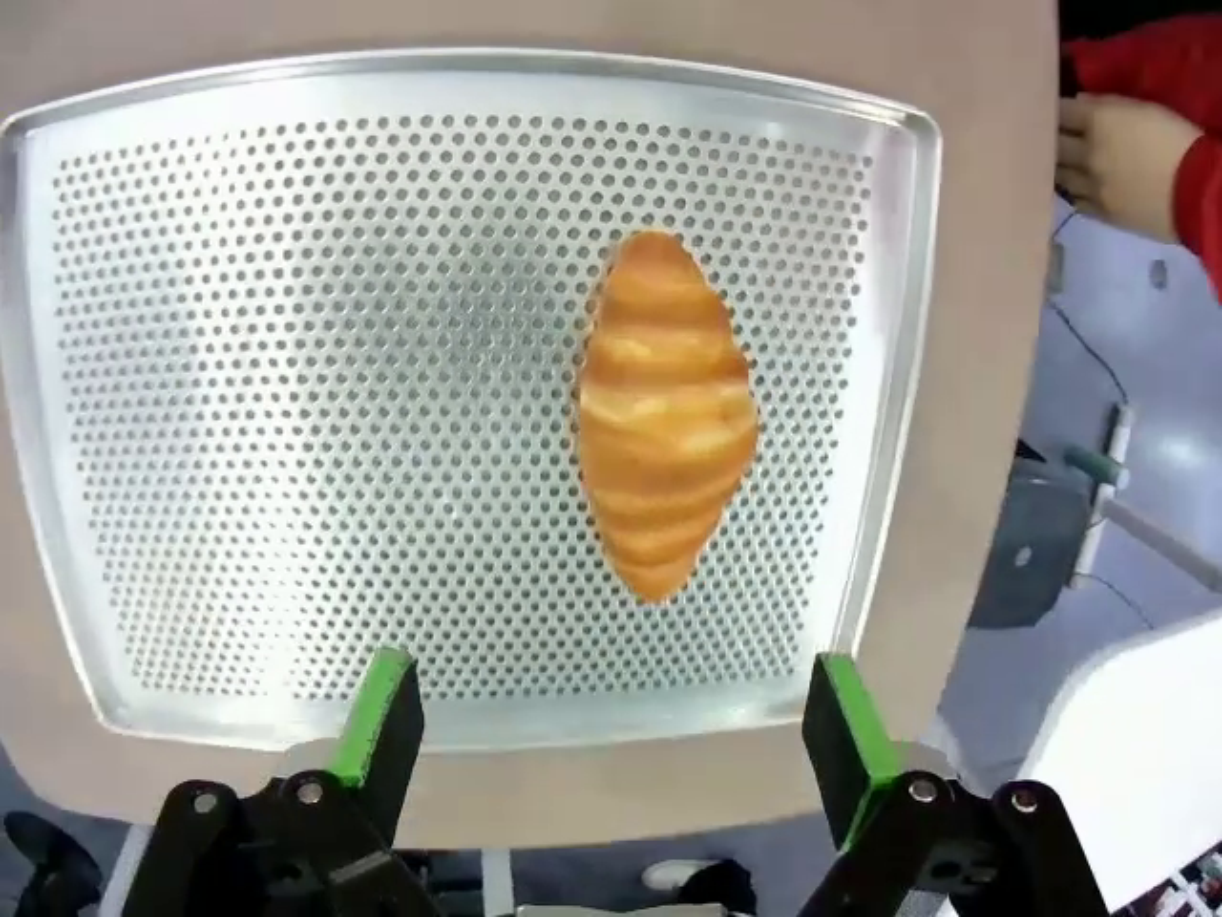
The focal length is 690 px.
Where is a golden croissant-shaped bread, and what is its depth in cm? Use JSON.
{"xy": [669, 425], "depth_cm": 23.7}
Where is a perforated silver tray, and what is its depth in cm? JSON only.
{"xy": [302, 281], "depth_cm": 24.0}
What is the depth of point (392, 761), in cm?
11.2
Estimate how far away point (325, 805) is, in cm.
8.7
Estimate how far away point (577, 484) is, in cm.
29.0
